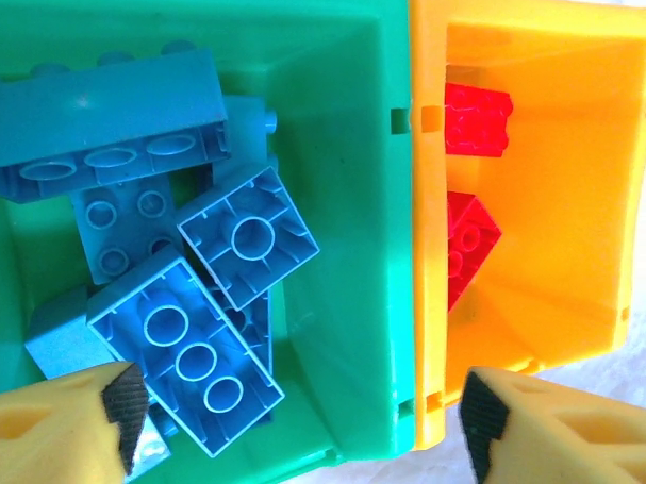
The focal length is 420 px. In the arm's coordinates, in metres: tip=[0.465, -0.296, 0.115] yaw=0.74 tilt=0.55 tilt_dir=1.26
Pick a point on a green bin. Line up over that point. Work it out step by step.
Green bin: pixel (327, 132)
Spot straight below the gripper: (237, 317)
Gap right in the image ≈ 0.032 m
Gap up in the image ≈ 0.057 m
Image right, in the arm's axes = (cos(yaw), sin(yaw)) = (cos(0.74), sin(0.74)) = (0.738, 0.674)
Image up, in the arm's axes = (-sin(yaw), cos(yaw)) = (-0.674, 0.738)
Move = gap right × image right + gap up × image up = 0.032 × (0.738, 0.674) + 0.057 × (-0.674, 0.738) = (-0.015, 0.064) m
New position = tip + move = (0.465, -0.296) + (-0.015, 0.064) = (0.450, -0.232) m
Length of the move = √((-0.015)² + 0.064²) = 0.066 m
Lined up already (within 0.02 m)? 0.066 ≥ 0.02, so no
